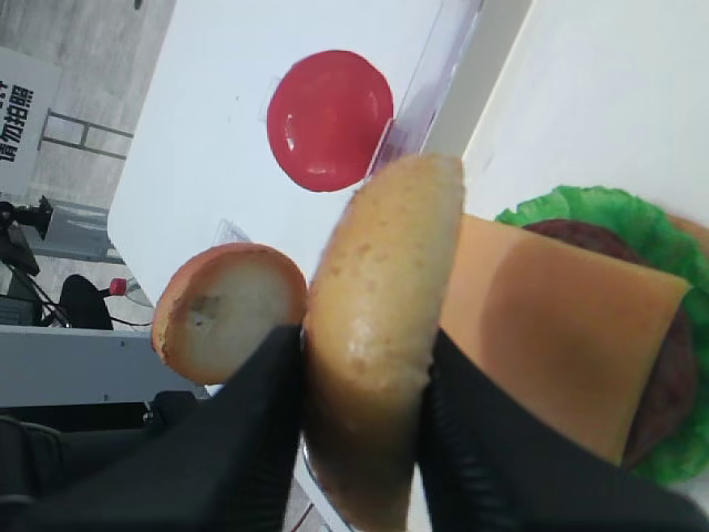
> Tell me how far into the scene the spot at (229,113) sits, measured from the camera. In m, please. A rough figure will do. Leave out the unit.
0.49
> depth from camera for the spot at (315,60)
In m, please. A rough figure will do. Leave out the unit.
0.29
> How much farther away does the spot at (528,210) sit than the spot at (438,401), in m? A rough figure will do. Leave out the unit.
0.14
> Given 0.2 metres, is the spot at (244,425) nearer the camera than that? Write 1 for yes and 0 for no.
1
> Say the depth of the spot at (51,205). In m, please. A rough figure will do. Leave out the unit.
1.12
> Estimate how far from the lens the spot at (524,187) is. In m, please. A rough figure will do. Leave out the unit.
0.26
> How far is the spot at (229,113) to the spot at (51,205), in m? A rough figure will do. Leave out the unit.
0.82
